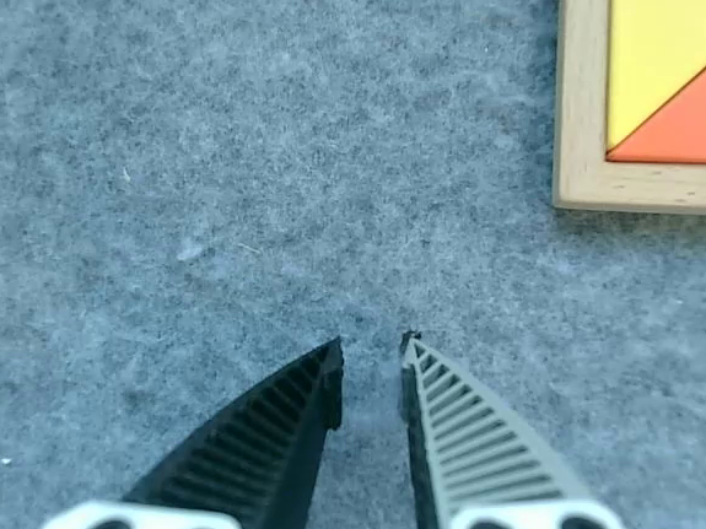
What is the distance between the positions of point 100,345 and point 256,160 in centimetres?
6.7

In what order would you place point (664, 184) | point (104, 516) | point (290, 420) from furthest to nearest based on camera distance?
point (664, 184) → point (290, 420) → point (104, 516)

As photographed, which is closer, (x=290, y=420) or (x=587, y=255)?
(x=290, y=420)

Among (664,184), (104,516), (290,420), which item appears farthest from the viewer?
(664,184)

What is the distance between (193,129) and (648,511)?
0.152 meters

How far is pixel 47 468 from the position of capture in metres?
0.153

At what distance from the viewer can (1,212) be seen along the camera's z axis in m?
0.160

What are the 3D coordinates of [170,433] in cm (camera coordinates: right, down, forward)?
(-4.9, 4.6, 15.0)

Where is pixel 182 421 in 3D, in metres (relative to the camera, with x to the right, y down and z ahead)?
(-0.046, 0.042, 0.150)

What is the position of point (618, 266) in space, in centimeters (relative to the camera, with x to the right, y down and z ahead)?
(6.6, 0.1, 13.7)

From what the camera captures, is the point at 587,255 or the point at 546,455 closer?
the point at 546,455

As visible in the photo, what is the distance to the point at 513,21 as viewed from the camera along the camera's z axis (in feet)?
0.480

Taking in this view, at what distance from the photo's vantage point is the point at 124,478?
0.494 feet

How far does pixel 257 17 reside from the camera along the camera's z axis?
0.513 feet

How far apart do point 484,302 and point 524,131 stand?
4.6 centimetres

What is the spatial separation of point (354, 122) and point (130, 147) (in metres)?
0.064

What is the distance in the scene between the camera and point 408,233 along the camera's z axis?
14.5cm

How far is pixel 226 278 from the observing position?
151mm

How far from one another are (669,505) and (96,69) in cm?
18.9

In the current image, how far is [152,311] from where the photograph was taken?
15.3 centimetres

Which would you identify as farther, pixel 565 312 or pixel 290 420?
pixel 565 312

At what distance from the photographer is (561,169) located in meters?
0.130

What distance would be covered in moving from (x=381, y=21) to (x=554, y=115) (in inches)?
2.07
